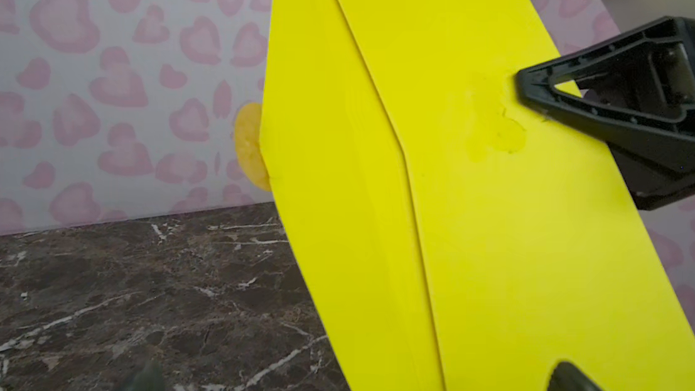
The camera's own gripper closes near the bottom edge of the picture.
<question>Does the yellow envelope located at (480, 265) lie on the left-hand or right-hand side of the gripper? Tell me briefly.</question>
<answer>Should be right.</answer>
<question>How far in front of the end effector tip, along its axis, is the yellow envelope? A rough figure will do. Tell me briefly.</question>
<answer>Around 50 millimeters to go.</answer>
